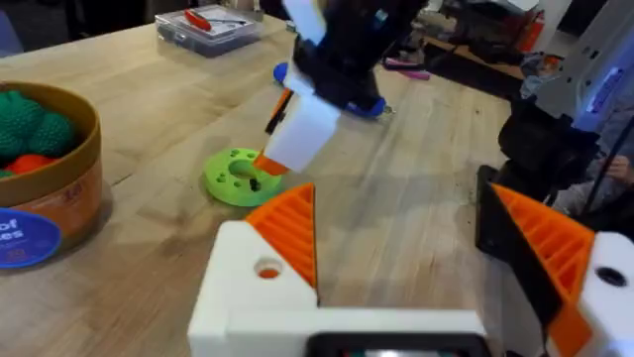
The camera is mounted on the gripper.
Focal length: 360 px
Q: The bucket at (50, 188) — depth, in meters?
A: Around 0.252 meters.
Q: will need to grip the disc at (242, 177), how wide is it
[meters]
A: 0.087 meters
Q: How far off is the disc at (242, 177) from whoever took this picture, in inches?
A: Roughly 16.9 inches.
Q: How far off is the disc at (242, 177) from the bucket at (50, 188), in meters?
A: That's roughly 0.203 meters.
